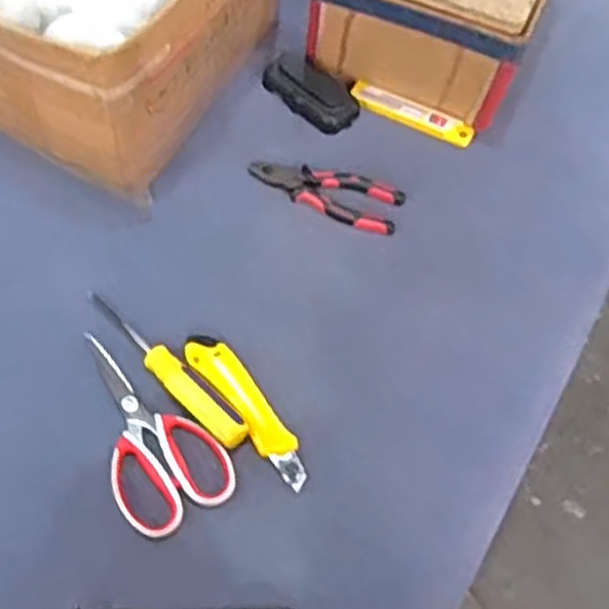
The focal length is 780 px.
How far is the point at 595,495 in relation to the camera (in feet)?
4.791

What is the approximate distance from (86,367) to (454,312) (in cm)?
34.8

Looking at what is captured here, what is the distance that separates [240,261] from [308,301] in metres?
0.079

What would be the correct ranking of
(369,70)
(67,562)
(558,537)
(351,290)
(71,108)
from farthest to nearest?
(558,537) > (369,70) > (351,290) > (71,108) > (67,562)

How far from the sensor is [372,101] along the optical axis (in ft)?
2.843

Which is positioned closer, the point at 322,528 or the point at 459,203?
the point at 322,528

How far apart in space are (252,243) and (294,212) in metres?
0.054

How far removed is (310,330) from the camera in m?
0.746

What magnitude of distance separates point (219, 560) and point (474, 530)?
0.719 ft

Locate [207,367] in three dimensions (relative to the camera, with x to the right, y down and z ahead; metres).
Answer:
(-0.088, 0.057, 0.702)

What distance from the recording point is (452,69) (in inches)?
32.26

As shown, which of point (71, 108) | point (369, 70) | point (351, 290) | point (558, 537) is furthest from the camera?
point (558, 537)

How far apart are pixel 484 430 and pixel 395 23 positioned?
0.400 m

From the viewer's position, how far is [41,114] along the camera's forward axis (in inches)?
28.55

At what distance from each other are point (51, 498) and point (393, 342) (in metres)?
0.338

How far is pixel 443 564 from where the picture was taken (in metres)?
0.661

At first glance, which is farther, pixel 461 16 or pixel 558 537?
pixel 558 537

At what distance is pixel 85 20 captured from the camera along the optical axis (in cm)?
66.2

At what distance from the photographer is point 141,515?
64.3cm

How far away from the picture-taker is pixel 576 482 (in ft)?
4.815

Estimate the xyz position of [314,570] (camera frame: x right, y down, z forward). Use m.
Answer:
(0.008, 0.222, 0.644)

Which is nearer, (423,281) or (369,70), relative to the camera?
(423,281)

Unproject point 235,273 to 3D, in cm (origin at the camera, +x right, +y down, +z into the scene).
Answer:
(-6.9, -3.0, 77.0)
